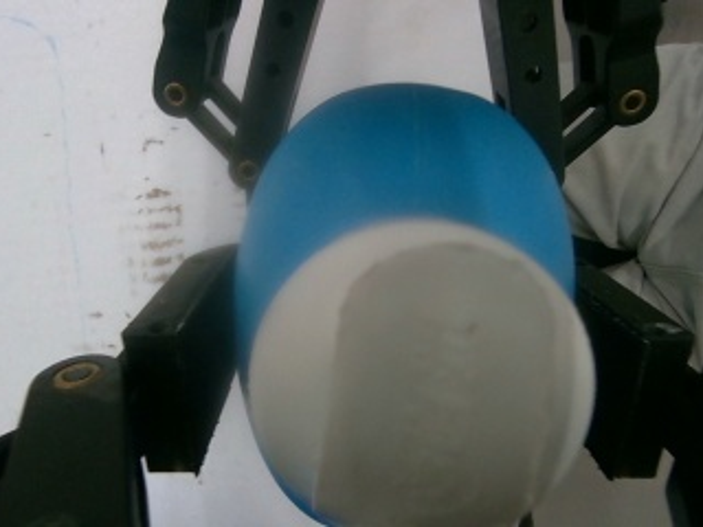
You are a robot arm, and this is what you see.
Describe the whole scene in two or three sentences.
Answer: A black gripper with jointed linkages is closed around a rounded blue object with a white or grey end facing the camera. Behind it is a whitish surface with a column of brownish smudges on the left. Pale, creased fabric is visible on the right.
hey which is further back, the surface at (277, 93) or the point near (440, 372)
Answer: the surface at (277, 93)
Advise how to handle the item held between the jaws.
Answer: Grip its sides evenly and gently.
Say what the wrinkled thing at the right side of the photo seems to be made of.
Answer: It seems to be made of cloth.
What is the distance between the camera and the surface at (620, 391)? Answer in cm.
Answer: 7.8 cm
